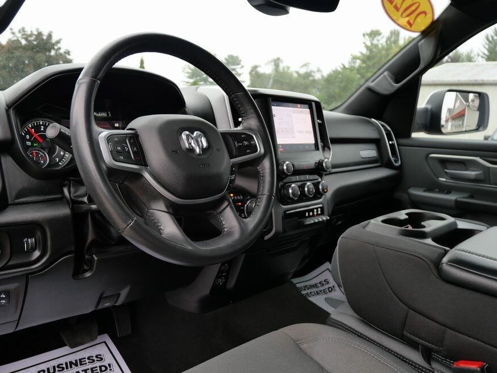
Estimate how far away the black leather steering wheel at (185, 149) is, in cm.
68.0
